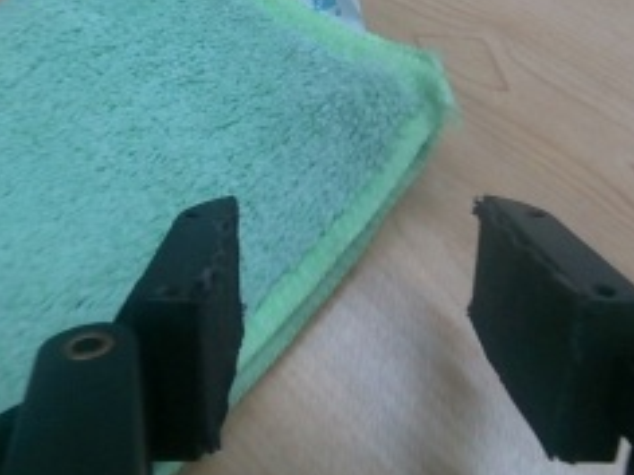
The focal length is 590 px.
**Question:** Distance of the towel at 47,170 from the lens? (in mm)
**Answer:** 144 mm.

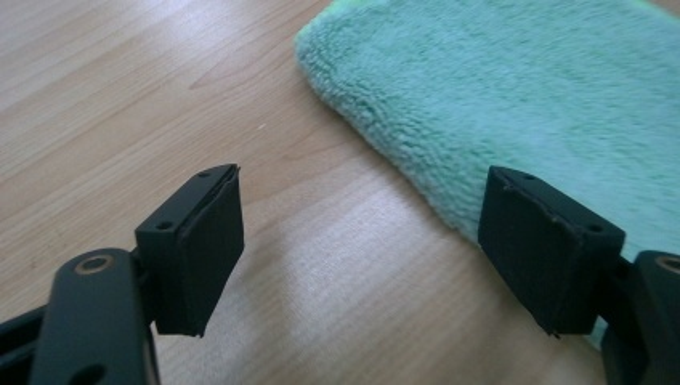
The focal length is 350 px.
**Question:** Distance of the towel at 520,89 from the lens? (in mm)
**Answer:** 120 mm.

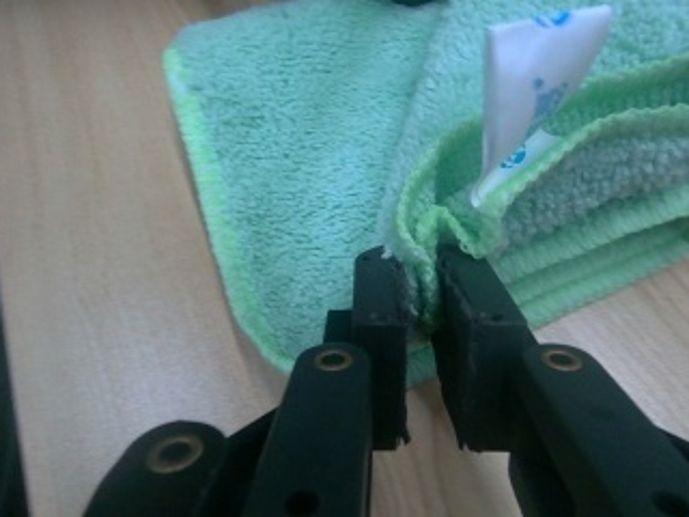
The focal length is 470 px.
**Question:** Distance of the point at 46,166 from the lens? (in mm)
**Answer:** 166 mm.

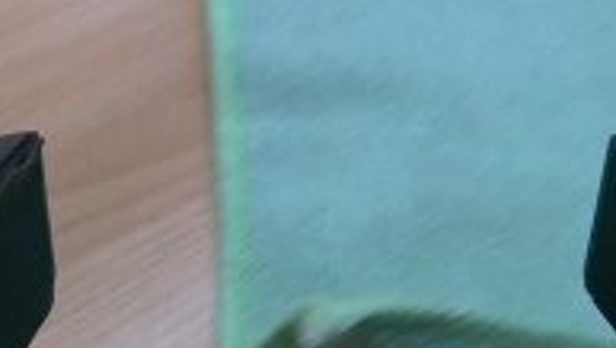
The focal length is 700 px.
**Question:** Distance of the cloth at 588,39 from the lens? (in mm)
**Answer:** 192 mm.

